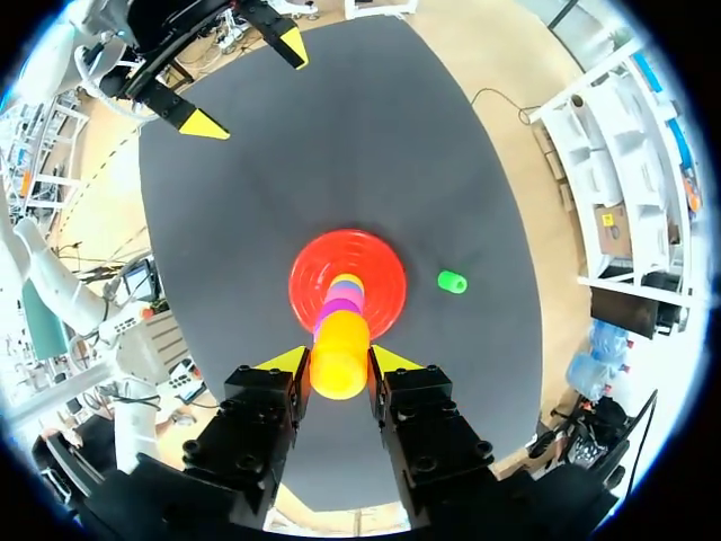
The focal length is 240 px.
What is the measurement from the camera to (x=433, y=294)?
35.0 cm

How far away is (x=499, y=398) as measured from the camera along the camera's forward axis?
0.357 metres

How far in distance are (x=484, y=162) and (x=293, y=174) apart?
1.044ft

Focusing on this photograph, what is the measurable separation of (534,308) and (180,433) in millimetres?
2385

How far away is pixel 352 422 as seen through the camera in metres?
0.369

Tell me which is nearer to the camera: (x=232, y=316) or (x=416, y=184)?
(x=416, y=184)

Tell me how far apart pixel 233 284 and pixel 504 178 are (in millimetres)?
494

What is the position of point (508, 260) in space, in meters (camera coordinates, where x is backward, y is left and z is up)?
(-0.340, -0.276, 0.004)

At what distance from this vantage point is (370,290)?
0.329m

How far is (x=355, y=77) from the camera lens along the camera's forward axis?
0.326 m

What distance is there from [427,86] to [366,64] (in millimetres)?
117

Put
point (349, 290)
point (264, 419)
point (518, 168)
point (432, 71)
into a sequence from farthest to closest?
point (518, 168), point (432, 71), point (349, 290), point (264, 419)

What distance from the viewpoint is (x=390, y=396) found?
8.1 centimetres

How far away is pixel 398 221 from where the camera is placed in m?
0.344

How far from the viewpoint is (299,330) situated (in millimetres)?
361

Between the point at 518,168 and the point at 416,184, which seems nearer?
the point at 416,184

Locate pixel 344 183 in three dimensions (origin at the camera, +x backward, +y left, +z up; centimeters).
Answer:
(-34.3, 0.4, 12.0)

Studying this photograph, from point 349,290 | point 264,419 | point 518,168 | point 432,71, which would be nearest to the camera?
point 264,419

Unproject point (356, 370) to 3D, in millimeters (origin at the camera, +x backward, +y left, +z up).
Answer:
(-111, -5, -53)

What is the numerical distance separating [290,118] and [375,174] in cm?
17.4

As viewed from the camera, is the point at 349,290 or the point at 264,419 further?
the point at 349,290

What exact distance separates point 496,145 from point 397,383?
1.372 m

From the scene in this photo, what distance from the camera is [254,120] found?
13.33 inches
